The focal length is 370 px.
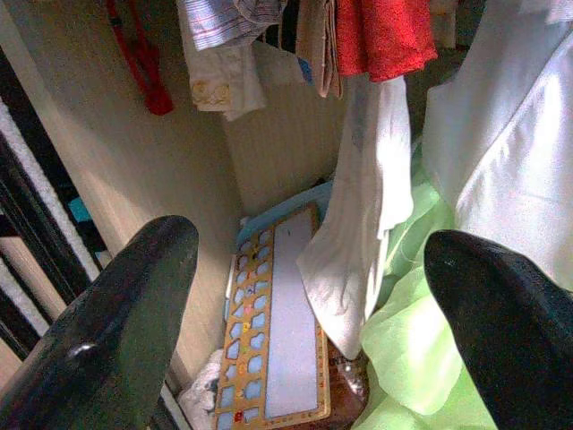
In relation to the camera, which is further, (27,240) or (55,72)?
(55,72)

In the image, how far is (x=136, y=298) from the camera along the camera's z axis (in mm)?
63

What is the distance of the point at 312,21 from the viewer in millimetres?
216

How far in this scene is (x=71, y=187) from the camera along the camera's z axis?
0.401 metres

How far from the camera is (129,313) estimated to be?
0.061 metres

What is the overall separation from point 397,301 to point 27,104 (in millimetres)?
434

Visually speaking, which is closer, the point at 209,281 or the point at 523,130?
the point at 523,130

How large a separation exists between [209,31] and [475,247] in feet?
0.678

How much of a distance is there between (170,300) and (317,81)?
0.189 meters

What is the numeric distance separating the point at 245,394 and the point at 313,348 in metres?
0.124

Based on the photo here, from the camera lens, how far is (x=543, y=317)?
6.1 cm

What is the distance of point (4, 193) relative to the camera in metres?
0.273

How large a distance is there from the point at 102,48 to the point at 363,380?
524 mm

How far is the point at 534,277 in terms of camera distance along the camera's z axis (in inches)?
2.73

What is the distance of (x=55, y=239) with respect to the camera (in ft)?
0.982

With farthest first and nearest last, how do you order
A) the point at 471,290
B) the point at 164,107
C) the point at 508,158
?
the point at 164,107 > the point at 508,158 > the point at 471,290

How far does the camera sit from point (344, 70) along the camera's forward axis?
0.206 meters

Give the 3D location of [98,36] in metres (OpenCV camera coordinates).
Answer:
(-0.218, -0.202, 0.410)

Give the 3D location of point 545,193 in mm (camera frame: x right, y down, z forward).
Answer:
(219, -17, 311)

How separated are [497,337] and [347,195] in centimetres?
45.5

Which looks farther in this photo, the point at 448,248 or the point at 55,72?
the point at 55,72

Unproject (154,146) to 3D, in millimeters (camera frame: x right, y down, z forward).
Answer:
(-191, -94, 511)

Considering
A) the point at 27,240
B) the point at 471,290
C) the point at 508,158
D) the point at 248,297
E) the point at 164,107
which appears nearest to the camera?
the point at 471,290
